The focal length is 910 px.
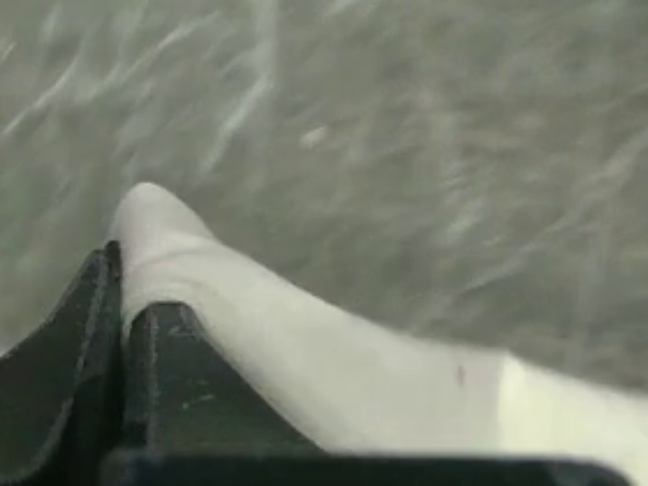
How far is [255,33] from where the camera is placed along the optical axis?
49.7 cm

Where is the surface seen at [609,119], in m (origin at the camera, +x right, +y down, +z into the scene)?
(0.187, -0.083, 0.633)

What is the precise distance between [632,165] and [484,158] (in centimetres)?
12.5

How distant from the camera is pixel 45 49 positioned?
43.2cm

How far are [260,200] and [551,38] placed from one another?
251mm

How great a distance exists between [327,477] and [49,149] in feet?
1.372

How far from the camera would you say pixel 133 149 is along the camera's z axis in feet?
1.477

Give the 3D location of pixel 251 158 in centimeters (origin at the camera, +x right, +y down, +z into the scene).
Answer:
(-4.0, -4.5, 48.6)

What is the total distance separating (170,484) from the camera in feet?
0.108

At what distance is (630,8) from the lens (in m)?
0.661

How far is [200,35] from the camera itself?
1.573 feet

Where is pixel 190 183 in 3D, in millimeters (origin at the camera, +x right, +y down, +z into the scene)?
(-69, -31, 465)

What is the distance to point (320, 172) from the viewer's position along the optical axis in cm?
50.7

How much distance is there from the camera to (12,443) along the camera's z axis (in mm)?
73

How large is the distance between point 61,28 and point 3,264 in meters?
0.123

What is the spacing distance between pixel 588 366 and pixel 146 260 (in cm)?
49.3

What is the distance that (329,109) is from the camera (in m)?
0.516

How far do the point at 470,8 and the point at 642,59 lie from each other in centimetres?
14.8
